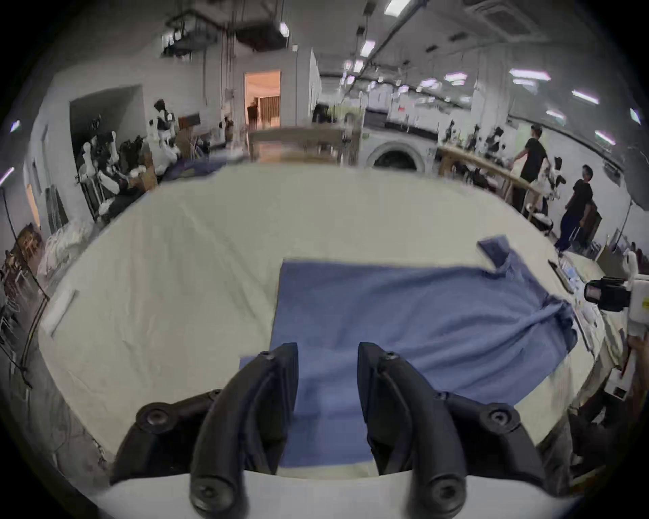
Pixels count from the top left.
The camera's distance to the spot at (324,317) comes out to 0.247 meters.
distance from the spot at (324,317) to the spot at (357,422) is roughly 0.137 meters
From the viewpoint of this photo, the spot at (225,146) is 2.922 meters away.
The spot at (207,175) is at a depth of 0.700 meters.
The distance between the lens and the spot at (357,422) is 0.150 meters.
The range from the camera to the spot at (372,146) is 1.148 meters.
